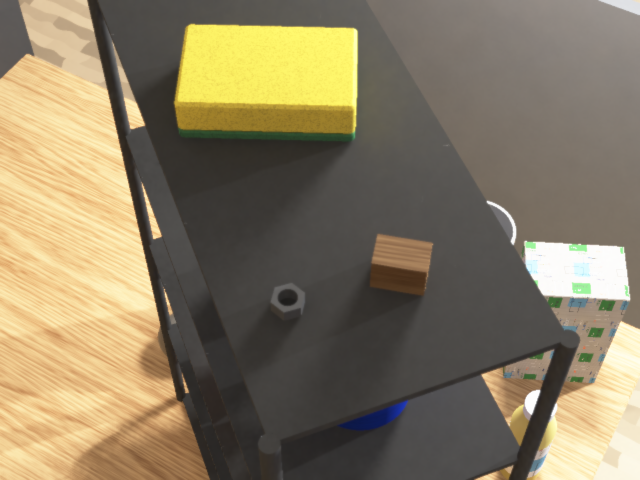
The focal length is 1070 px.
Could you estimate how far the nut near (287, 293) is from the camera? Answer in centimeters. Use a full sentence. From where the picture was taken, the nut near (287, 293) is about 56.0 cm away.
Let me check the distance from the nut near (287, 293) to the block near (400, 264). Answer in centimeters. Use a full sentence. A straight line from the nut near (287, 293) to the block near (400, 264) would be 6.1 cm long.
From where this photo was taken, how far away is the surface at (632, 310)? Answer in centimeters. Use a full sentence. The camera is separated from the surface at (632, 310) by 166.5 cm.
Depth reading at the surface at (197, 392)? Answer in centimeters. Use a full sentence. The image puts the surface at (197, 392) at a depth of 101.0 cm.
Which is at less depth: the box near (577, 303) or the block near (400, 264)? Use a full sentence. Depth-wise, of the box near (577, 303) and the block near (400, 264), the nearer is the block.
